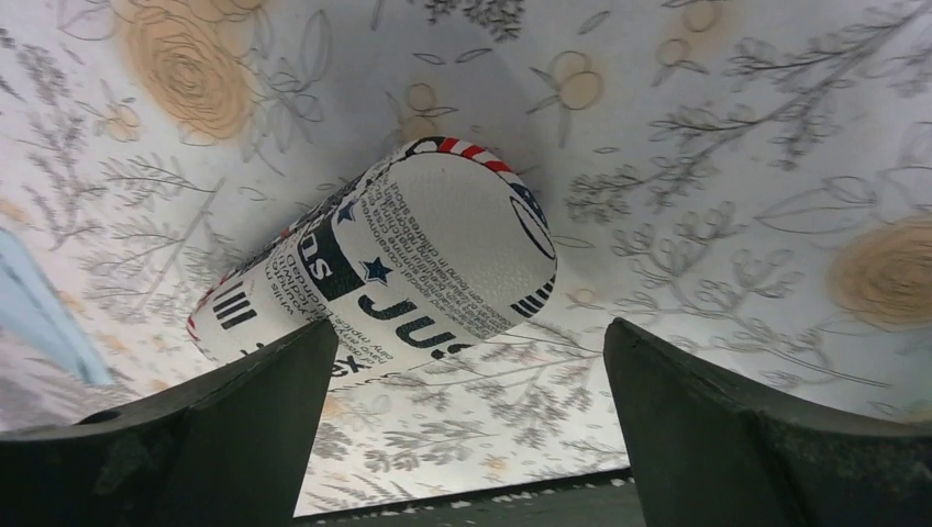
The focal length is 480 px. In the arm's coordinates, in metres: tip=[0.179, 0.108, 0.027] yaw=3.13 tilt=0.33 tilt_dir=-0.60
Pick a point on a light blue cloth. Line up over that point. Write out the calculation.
Light blue cloth: at (36, 318)
Going straight down, the gripper lands at: (468, 327)
Error right in the image ≈ -0.282 m
Error up in the image ≈ -0.096 m
Image right, in the arm's axes = (cos(yaw), sin(yaw)) = (cos(3.13), sin(3.13)) = (-1.000, 0.012)
Image up, in the arm's axes = (-sin(yaw), cos(yaw)) = (-0.012, -1.000)
Move = error right × image right + error up × image up = -0.282 × (-1.000, 0.012) + (-0.096) × (-0.012, -1.000) = (0.283, 0.093) m
New position = tip + move = (0.179, 0.108) + (0.283, 0.093) = (0.462, 0.201) m
Distance to move = √(0.283² + 0.093²) = 0.298 m
Lined up before moving (within 0.02 m)? 0.298 ≥ 0.02, so no
